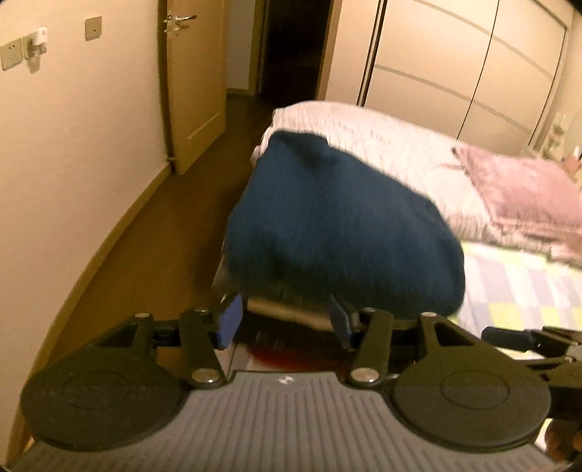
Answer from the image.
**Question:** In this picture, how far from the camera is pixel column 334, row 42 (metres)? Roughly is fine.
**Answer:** 1.64 m

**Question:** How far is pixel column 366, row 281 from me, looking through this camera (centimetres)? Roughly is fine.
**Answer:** 23 cm

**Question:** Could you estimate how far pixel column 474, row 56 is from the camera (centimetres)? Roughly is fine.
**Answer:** 139 cm

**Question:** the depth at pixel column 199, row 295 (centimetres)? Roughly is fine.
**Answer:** 109 cm

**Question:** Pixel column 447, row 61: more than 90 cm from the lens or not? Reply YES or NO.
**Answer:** YES

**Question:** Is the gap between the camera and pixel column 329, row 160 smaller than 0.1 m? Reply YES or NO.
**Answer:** NO

